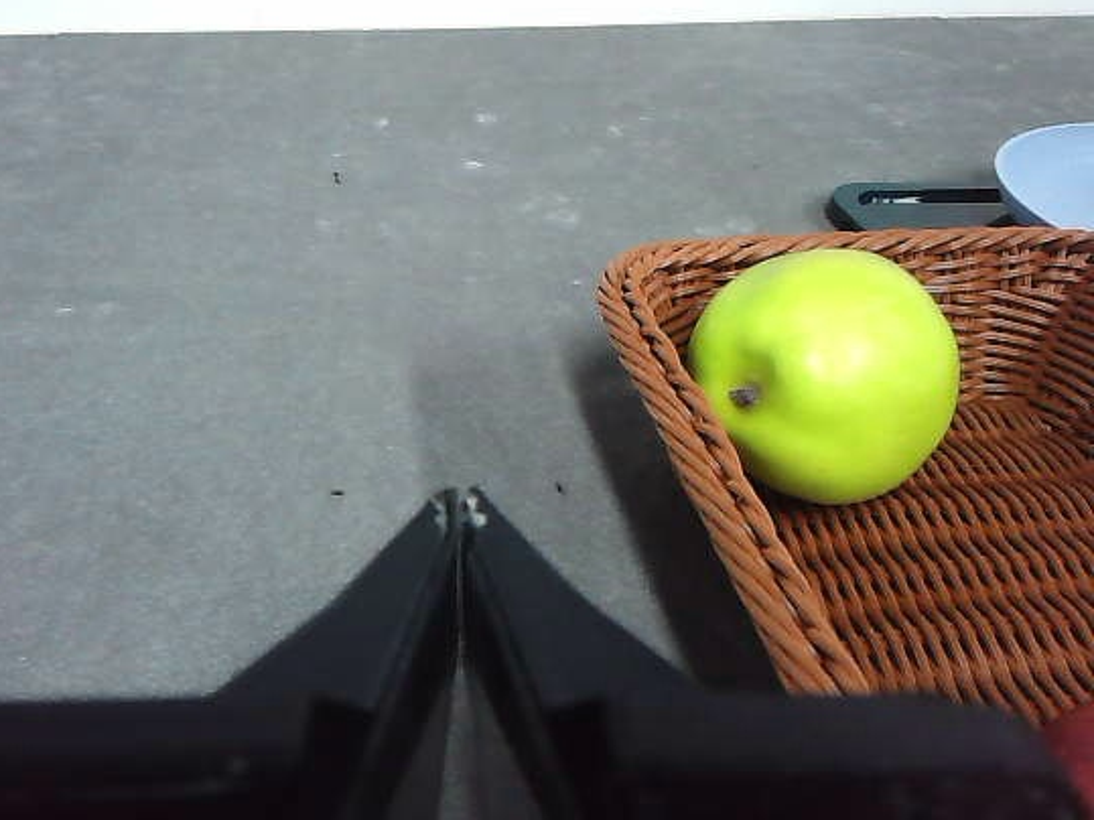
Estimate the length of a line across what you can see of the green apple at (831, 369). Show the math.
True span ~ 7.2 cm
Edges: (758, 264), (907, 477)
Apparent span = sqrt((907 - 758)**2 + (477 - 264)**2) = 260 px
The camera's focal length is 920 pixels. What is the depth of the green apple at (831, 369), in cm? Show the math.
Distance from the camera = focal length * true span / apparent span = 920 * 7.2 / 260 = 25.5 cm
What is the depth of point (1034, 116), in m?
0.606
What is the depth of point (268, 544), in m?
0.285
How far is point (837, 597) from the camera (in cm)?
25.4
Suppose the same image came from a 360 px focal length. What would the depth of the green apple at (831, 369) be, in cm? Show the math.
Distance from the camera = focal length * true span / apparent span = 360 * 7.2 / 260 = 10.0 cm
